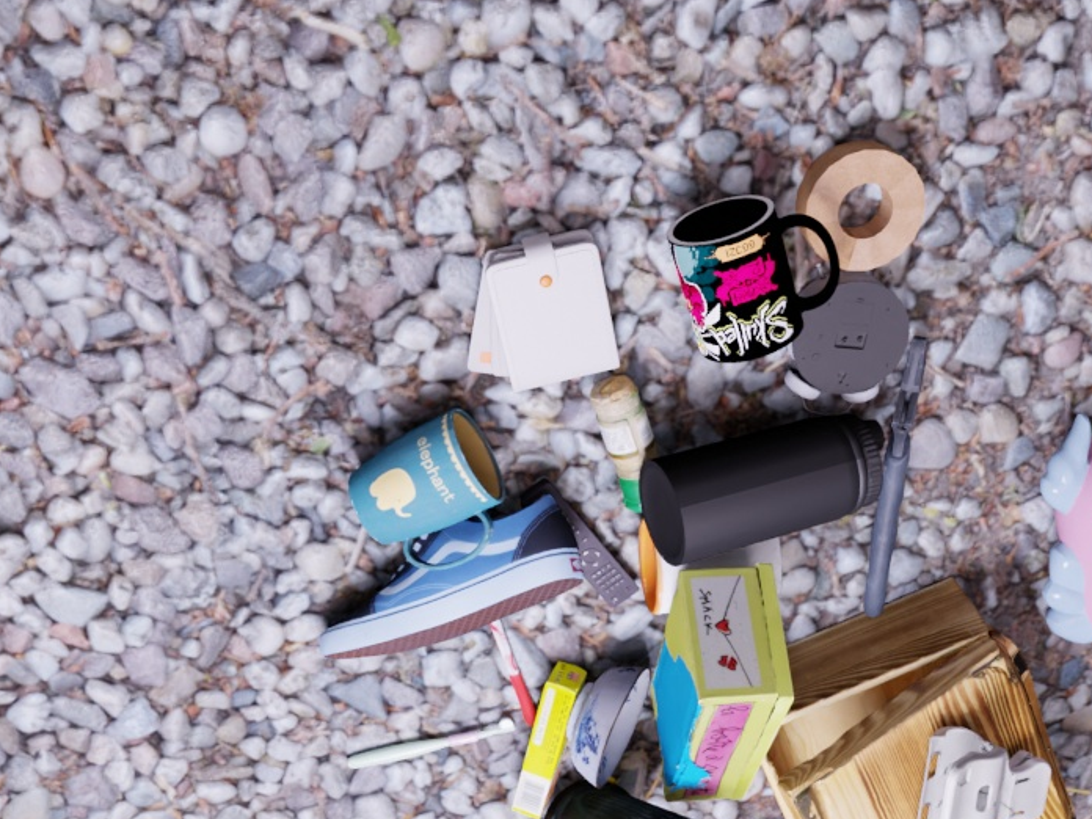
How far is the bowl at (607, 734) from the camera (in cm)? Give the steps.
Opposite edges: (633, 667), (591, 784)
Physical size across the view: about 10.9 cm
Apparent size = sqrt((633 - 591)^2 + (784 - 667)^2) = 124 px
Focal length: about 1440 px
Distance = focal length * physical size / apparent size = 1440 * 10.9 / 124 = 126.6 cm
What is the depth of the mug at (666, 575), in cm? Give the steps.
Opposite edges: (638, 556), (781, 576)
Physical size across the view: about 12.0 cm
Apparent size = sqrt((781 - 638)^2 + (576 - 556)^2) = 144 px
Distance = focal length * physical size / apparent size = 1440 * 12.0 / 144 = 120.0 cm
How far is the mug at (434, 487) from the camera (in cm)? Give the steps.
Opposite edges: (364, 530), (497, 464)
Physical size across the view: about 11.6 cm
Apparent size = sqrt((497 - 364)^2 + (530 - 464)^2) = 148 px
Distance = focal length * physical size / apparent size = 1440 * 11.6 / 148 = 112.9 cm
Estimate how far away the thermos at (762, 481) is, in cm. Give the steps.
Opposite edges: (642, 518), (884, 453)
Physical size across the view: about 20.0 cm
Apparent size = sqrt((884 - 642)^2 + (518 - 453)^2) = 251 px
Distance = focal length * physical size / apparent size = 1440 * 20.0 / 251 = 114.7 cm
